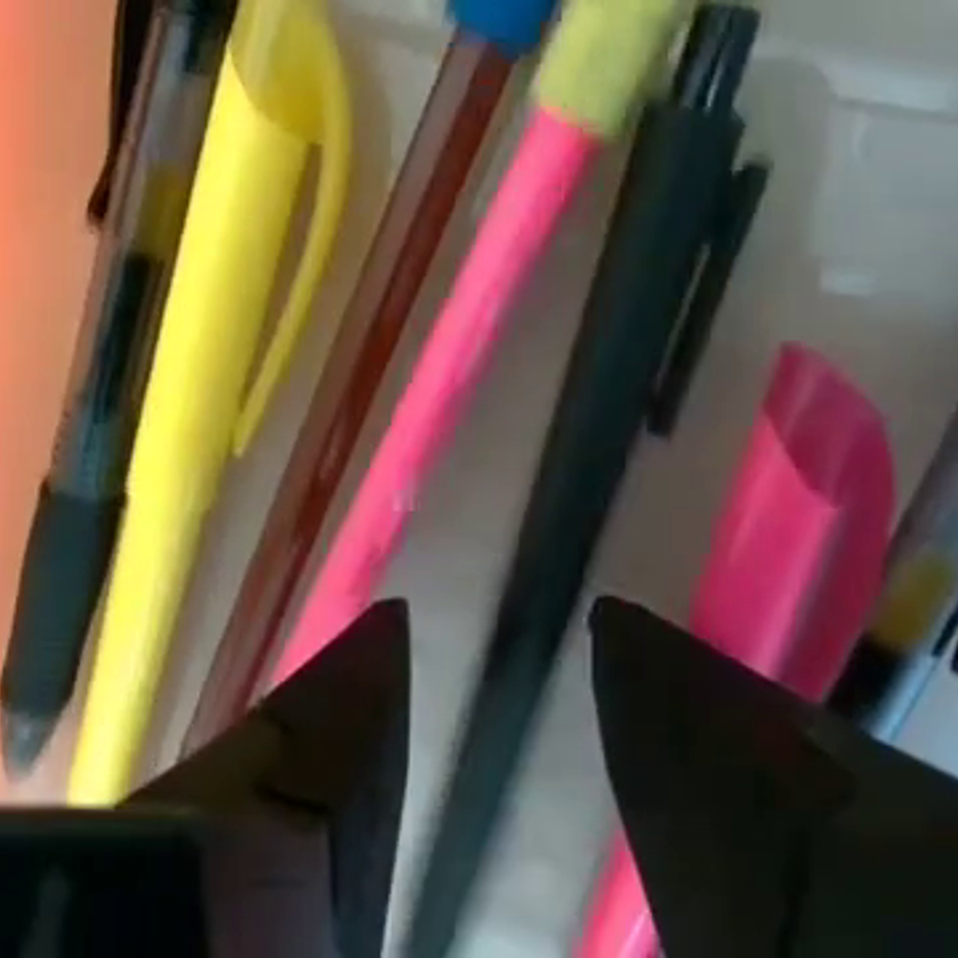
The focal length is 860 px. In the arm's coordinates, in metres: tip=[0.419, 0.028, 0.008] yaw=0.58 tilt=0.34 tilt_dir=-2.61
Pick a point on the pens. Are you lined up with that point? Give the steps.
Pens: pixel (440, 400)
Going straight down, the gripper lands at: (499, 627)
Error right in the image ≈ -0.007 m
Error up in the image ≈ 0.030 m
Image right, in the arm's axes = (cos(yaw), sin(yaw)) = (cos(0.58), sin(0.58)) = (0.836, 0.548)
Image up, in the arm's axes = (-sin(yaw), cos(yaw)) = (-0.548, 0.836)
Move = error right · image right + error up · image up = -0.007 · (0.836, 0.548) + 0.030 · (-0.548, 0.836) = (-0.022, 0.021) m
New position = tip + move = (0.419, 0.028) + (-0.022, 0.021) = (0.397, 0.049) m
Length of the move = √((-0.022)² + 0.021²) = 0.030 m
Lined up (within 0.02 m)? 0.030 ≥ 0.02, so no
